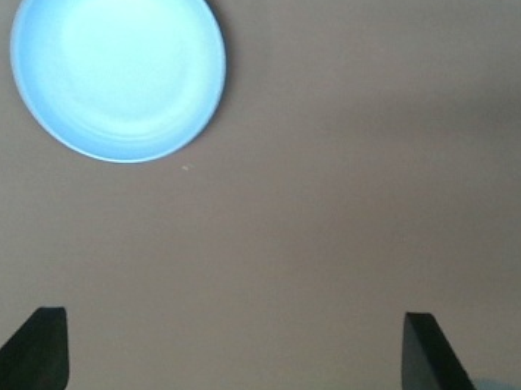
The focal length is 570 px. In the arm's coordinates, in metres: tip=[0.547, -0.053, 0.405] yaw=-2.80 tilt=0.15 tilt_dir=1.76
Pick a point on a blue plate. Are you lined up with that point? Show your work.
Blue plate: at (115, 44)
Where the gripper would land: (270, 94)
Gap right in the image ≈ -0.149 m
Gap up in the image ≈ 0.053 m
Image right, in the arm's axes = (cos(yaw), sin(yaw)) = (cos(-2.80), sin(-2.80)) = (-0.942, -0.335)
Image up, in the arm's axes = (-sin(yaw), cos(yaw)) = (0.335, -0.942)
Move = gap right · image right + gap up · image up = -0.149 · (-0.942, -0.335) + 0.053 · (0.335, -0.942) = (0.158, 0.000) m
Goal = tip + move = (0.547, -0.053) + (0.158, 0.000) = (0.705, -0.053) m
Length of the move = √(0.158² + 0.000²) = 0.158 m
Lined up (within 0.02 m)? 0.158 ≥ 0.02, so no
